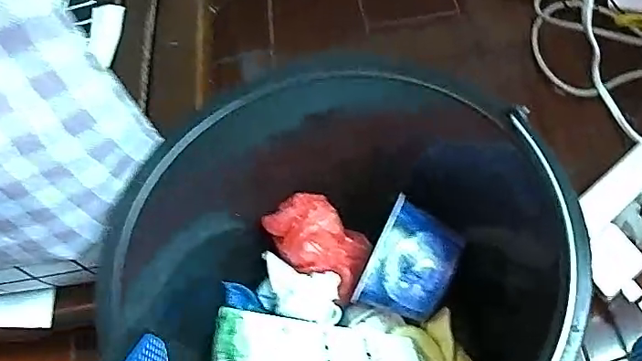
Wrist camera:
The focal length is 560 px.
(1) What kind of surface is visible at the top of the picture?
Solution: A reddish-brown floor
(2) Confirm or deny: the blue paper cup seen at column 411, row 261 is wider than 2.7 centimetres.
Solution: yes
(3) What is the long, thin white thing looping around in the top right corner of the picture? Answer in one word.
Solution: Cable
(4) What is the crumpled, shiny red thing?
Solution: It looks like a scrunched-up plastic bag.
